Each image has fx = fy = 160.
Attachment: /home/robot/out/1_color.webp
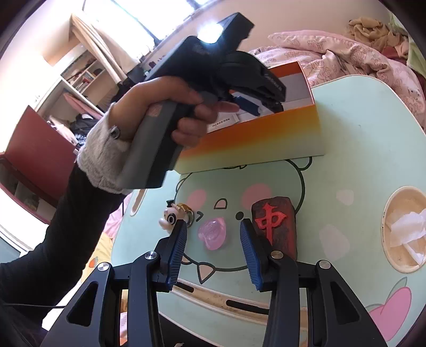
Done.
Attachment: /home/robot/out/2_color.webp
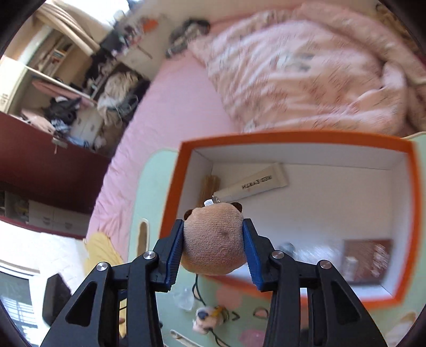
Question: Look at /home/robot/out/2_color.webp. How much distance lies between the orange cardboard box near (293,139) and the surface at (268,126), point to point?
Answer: 157 millimetres.

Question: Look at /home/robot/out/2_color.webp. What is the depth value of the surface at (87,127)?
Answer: 1410 millimetres.

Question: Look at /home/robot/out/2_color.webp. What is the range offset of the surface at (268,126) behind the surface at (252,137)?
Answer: 124 millimetres.

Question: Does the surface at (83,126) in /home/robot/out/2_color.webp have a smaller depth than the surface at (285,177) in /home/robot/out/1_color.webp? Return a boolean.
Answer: False

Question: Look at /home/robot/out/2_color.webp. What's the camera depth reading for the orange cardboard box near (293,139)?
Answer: 126 millimetres.

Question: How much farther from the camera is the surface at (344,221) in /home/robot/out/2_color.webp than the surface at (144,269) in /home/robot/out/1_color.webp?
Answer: 58 millimetres.

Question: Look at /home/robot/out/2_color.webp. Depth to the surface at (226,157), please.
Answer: 200 millimetres.

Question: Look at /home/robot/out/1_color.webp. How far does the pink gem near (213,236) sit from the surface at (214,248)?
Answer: 15 millimetres.

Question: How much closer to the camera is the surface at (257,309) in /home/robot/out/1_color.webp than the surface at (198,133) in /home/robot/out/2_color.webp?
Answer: 483 millimetres.

